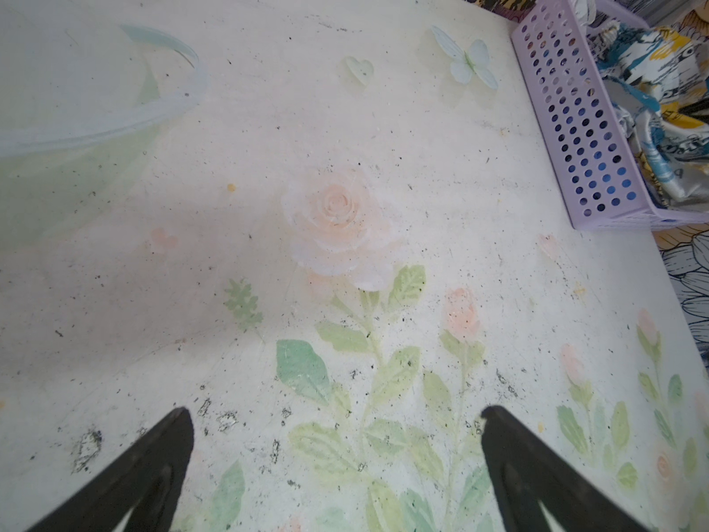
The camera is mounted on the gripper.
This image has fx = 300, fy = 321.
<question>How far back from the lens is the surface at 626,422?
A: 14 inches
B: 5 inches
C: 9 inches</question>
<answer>A</answer>
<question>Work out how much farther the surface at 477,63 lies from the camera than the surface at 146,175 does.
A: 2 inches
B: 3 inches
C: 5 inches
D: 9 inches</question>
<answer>D</answer>
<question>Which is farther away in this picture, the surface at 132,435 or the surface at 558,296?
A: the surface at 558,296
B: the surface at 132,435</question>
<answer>A</answer>
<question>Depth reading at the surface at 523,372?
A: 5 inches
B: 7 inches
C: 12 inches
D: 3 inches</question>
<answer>C</answer>
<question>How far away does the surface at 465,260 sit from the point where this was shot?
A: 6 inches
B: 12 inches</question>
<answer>B</answer>
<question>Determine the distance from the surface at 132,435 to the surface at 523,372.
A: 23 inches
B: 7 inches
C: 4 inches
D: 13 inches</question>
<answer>D</answer>
